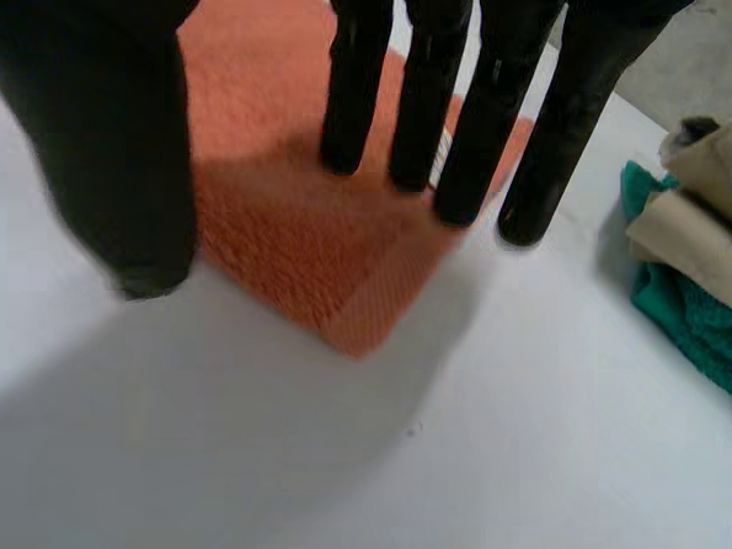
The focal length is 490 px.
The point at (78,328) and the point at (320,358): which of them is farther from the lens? the point at (320,358)
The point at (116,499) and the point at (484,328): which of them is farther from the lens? the point at (484,328)
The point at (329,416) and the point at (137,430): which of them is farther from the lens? the point at (329,416)
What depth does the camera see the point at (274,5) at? about 11.0 in
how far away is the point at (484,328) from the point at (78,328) about 5.3 in
